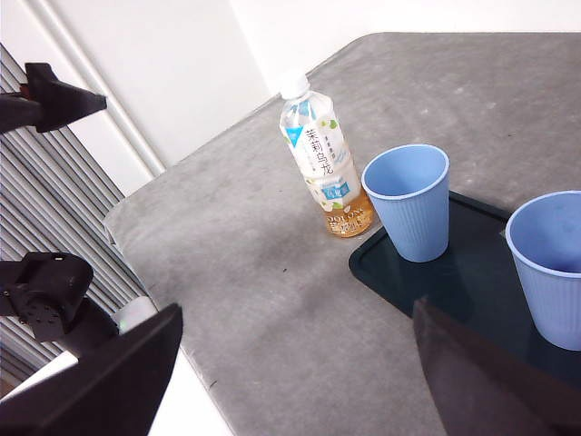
In standard image pixel coordinates, would the check x(the bottle @ (310, 124)) < x(the blue cup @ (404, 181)) pass?
Answer: Yes
Would a gripper nudging the blue cup straight to the image's closest side edge push it left or right?
Answer: Right
Is the left half of the image free of the part of the tray @ (470, 282)?
Answer: Yes
